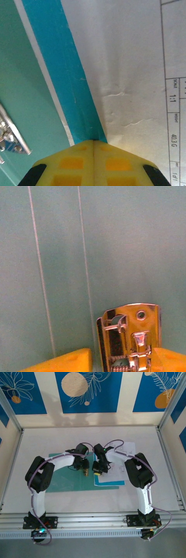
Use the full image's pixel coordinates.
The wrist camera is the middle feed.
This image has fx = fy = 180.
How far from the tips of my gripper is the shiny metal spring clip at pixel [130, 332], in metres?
0.014 m.

